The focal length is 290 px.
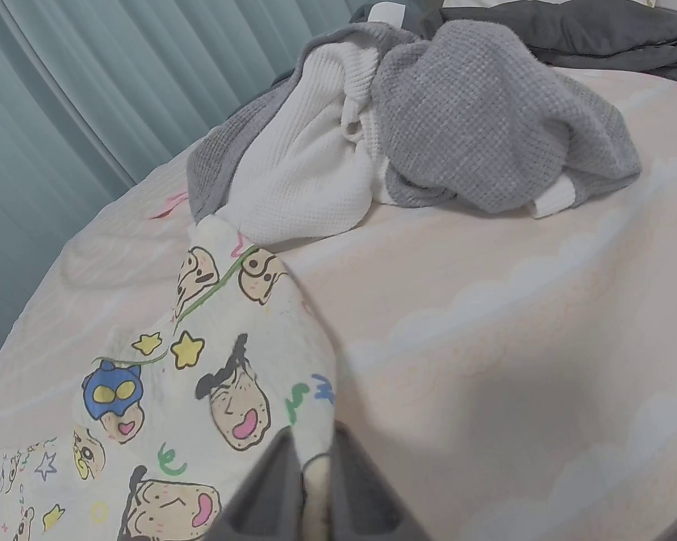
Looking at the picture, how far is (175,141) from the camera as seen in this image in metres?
1.032

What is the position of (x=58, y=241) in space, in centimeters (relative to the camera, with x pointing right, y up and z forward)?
(-139.1, 15.6, 103.2)

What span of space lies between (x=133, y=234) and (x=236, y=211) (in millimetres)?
328

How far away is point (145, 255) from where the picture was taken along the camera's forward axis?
11.44 inches

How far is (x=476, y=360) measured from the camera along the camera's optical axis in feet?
0.319

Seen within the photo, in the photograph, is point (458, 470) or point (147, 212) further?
point (147, 212)

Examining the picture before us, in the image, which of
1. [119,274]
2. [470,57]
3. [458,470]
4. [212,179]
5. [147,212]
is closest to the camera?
[458,470]

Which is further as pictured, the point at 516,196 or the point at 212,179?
the point at 212,179

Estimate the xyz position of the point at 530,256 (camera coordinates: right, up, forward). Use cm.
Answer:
(8.5, 0.7, 11.6)

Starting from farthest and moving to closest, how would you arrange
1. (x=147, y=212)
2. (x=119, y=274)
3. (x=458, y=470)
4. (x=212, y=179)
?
(x=147, y=212), (x=119, y=274), (x=212, y=179), (x=458, y=470)

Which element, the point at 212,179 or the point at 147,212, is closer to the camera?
the point at 212,179

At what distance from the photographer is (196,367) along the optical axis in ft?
0.419

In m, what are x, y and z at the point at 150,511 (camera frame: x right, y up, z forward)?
(-0.076, -0.101, 0.081)

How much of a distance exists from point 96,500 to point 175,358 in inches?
3.75

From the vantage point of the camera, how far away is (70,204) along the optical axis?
967mm

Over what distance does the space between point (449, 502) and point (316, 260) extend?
0.426ft

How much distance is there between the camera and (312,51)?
15.1cm

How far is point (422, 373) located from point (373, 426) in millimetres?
26

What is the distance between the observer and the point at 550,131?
10.2cm

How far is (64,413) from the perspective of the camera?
15.9 centimetres

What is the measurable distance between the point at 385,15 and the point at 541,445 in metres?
0.251

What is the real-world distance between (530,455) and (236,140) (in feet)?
0.744

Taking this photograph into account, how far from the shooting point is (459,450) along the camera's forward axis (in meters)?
0.080
